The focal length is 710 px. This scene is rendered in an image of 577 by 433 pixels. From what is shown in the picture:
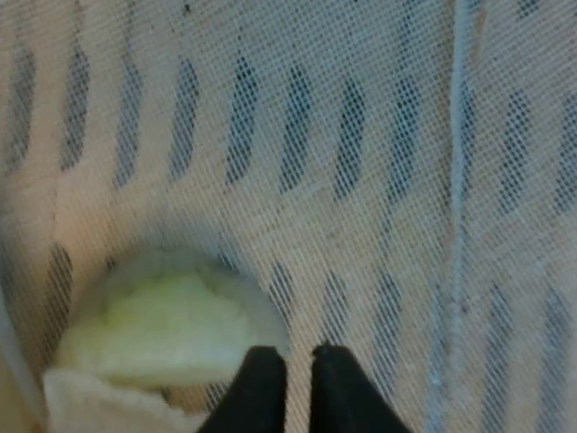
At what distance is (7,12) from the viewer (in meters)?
0.179

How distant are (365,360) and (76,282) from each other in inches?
3.05

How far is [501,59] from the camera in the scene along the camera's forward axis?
186mm

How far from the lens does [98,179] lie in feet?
0.602

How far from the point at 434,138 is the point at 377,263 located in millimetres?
36

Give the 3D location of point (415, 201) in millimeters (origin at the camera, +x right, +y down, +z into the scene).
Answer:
(33, -4, 187)

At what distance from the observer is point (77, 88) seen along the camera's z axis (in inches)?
7.19

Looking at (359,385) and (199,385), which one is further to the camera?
(199,385)

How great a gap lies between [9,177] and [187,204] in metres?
0.046

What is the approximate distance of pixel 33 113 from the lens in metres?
0.182

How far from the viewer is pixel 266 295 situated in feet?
0.610

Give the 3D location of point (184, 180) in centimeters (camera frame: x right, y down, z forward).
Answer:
(-2.7, -0.9, 18.5)

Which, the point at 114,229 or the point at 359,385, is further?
the point at 114,229

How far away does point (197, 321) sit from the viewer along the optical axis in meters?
0.180

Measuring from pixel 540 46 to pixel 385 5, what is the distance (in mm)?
42

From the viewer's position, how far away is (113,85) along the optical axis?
0.183m

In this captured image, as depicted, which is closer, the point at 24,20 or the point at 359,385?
the point at 359,385

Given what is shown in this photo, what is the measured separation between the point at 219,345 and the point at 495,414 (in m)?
0.074

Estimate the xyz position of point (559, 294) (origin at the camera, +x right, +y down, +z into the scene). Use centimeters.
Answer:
(7.1, 2.1, 18.8)

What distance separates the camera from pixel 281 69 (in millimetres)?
186

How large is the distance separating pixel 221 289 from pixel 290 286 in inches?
0.71
